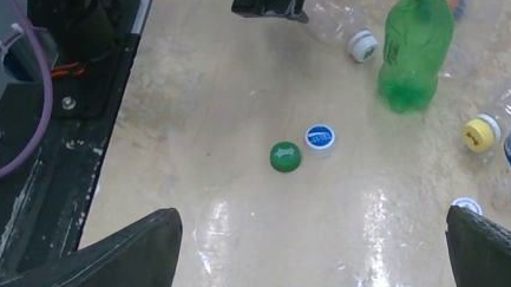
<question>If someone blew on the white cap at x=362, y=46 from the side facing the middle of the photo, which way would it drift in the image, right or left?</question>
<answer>right</answer>
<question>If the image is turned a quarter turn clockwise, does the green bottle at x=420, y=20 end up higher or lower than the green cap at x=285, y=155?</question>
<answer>lower</answer>
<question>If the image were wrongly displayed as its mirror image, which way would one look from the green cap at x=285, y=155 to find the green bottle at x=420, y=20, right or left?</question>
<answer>left</answer>
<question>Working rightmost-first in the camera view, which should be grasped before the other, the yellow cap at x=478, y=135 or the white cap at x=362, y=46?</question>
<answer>the yellow cap</answer>
